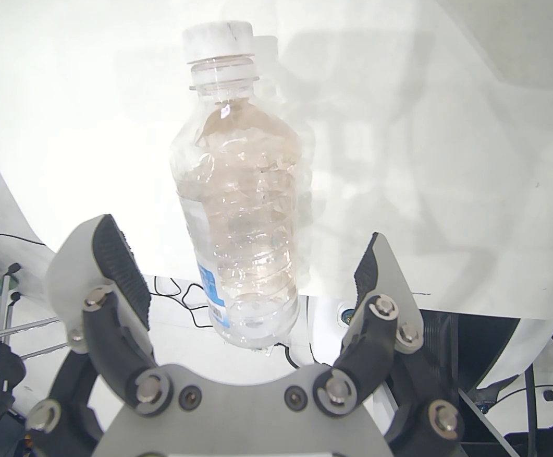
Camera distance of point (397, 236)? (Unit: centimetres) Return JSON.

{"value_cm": 18.2}

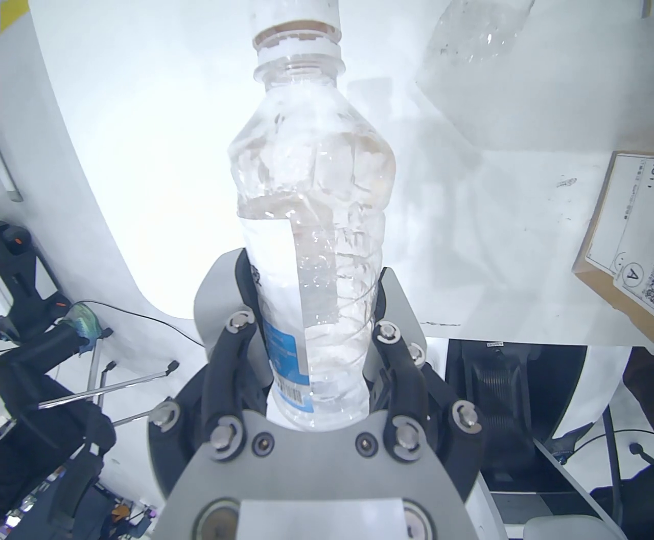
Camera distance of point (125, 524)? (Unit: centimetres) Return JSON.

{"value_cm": 340.4}

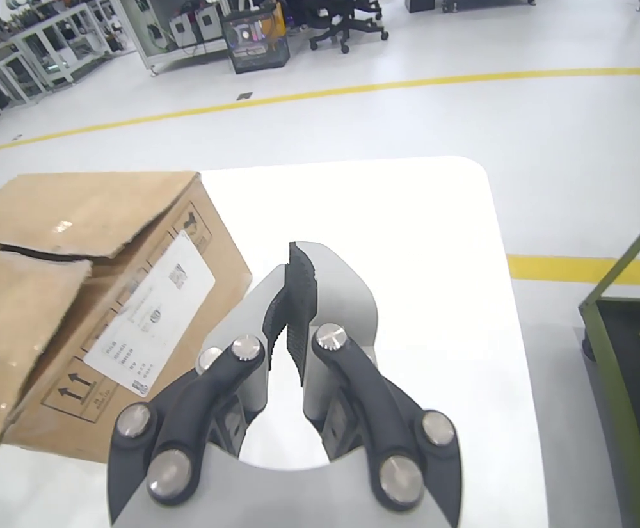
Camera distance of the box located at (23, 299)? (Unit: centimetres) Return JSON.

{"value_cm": 19.6}

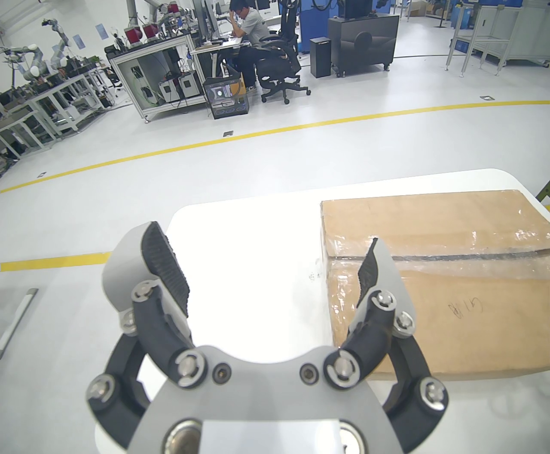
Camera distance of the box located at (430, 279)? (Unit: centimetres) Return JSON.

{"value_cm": 23.1}

